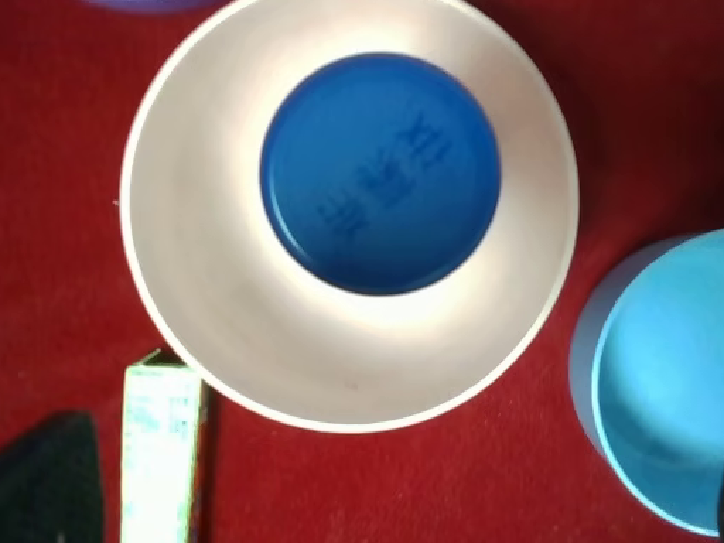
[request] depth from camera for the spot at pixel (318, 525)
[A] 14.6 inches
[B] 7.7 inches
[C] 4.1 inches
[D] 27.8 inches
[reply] A
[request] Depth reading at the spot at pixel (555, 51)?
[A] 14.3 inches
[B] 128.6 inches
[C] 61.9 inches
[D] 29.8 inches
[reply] A
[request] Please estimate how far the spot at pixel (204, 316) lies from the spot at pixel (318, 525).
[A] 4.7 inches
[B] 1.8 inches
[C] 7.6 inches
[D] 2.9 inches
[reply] A
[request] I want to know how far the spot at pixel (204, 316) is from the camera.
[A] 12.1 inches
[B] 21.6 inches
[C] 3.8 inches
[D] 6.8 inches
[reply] A
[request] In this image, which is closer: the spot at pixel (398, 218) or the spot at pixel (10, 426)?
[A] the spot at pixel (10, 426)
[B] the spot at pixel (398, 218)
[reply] B
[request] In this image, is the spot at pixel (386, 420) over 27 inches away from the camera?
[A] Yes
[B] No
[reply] B
